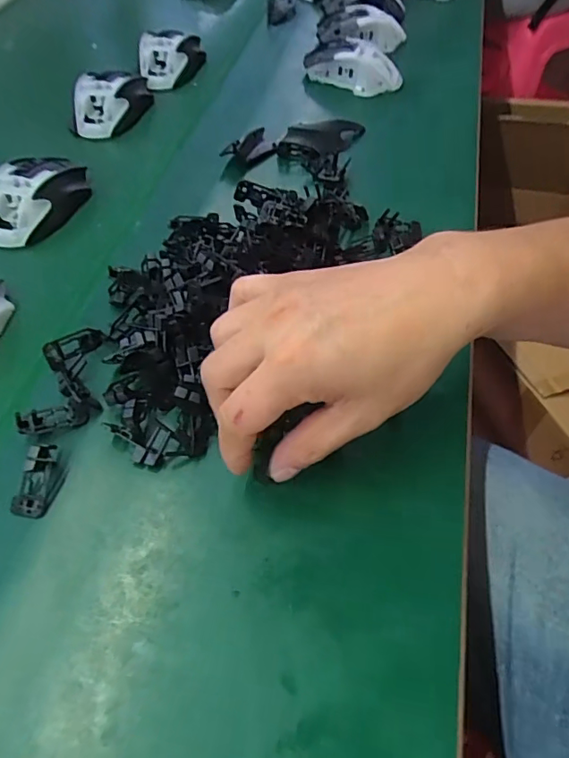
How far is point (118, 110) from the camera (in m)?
0.540
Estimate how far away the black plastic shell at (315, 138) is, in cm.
53.3
